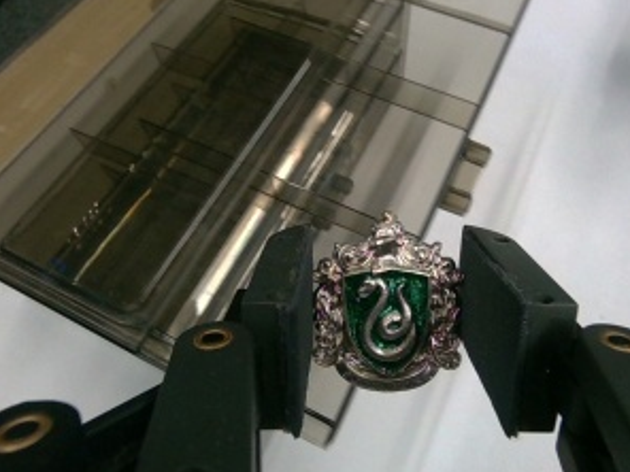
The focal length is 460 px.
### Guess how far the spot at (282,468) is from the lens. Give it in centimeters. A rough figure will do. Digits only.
22

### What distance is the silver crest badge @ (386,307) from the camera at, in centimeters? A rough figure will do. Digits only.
9

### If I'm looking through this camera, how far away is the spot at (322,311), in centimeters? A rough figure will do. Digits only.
9

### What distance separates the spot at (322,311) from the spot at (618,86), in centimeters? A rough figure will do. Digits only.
33

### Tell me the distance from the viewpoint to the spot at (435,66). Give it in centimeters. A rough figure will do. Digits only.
33

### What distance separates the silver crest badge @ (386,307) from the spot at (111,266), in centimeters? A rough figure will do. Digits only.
23

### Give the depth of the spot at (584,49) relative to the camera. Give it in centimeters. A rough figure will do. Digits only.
33

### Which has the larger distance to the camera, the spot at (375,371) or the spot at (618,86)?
spot at (618,86)

